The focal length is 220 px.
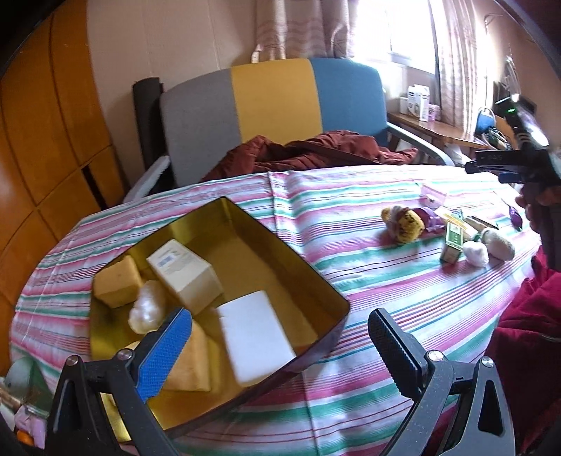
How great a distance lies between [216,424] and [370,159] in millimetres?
713

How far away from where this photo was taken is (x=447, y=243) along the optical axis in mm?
248

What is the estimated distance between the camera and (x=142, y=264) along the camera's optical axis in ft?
1.030

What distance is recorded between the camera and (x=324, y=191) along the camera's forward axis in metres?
0.422

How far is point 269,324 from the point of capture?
0.204m

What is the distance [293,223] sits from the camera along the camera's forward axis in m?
0.372

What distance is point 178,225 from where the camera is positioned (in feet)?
1.077

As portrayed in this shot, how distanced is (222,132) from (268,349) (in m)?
0.961

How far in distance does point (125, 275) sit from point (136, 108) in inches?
43.27

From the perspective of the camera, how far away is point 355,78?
0.773 metres

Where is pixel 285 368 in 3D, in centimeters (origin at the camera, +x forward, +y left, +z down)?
(15.3, -0.5, 9.8)

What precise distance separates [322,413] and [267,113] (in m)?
1.028

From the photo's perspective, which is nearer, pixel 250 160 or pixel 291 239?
pixel 291 239

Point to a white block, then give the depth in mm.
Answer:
[256, 333], 197 mm

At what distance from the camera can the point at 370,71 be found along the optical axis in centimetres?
75.6

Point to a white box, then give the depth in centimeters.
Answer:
[184,270], 23.6 centimeters

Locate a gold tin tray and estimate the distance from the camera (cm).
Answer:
(312, 270), 21.9 cm

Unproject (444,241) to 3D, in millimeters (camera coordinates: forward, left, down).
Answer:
(267, -259, -6)

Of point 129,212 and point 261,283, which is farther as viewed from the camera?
point 129,212

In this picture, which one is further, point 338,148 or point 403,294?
point 338,148

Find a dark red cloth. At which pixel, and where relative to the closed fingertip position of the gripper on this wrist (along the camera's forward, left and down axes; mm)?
(309, 151), offset (465, -89, -316)

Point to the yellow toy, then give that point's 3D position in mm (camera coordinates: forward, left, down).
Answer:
(405, 223), at (276, -185, -33)
